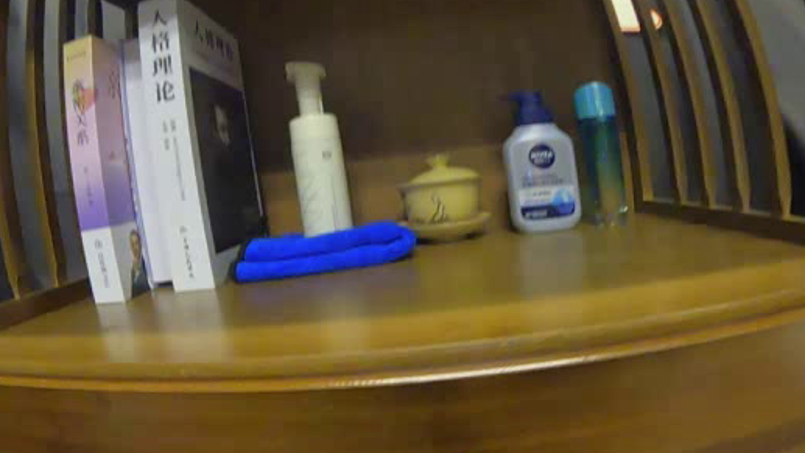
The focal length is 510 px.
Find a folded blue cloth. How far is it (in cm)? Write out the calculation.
Pixel: (326, 251)
Edge pixels: (237, 262), (414, 239)
Apparent size = √((414 − 237)² + (262 − 239)²) = 178 px
True size ≈ 13.7 cm
Distance = focal length × true size / apparent size = 510 × 13.7 / 178 = 39.3 cm
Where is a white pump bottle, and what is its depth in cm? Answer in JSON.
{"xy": [318, 158], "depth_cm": 43.0}
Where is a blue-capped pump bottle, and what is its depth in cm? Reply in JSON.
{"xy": [541, 165], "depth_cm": 41.2}
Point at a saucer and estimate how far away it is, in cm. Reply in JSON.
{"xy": [449, 234], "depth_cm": 43.7}
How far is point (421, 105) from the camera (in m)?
0.51
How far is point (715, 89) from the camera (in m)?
0.28
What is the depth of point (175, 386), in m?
0.20
